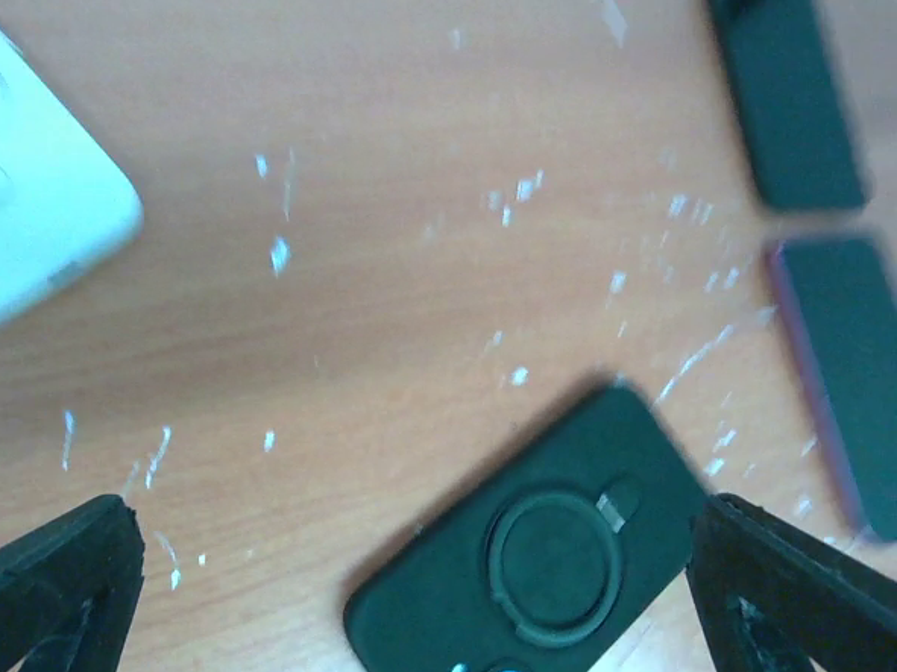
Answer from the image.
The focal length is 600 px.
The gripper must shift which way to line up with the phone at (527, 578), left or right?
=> Right.
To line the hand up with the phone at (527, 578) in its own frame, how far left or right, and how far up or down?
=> 4.2 centimetres to the right, then 10.8 centimetres down.
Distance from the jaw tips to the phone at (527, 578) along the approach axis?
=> ~8.5 centimetres.
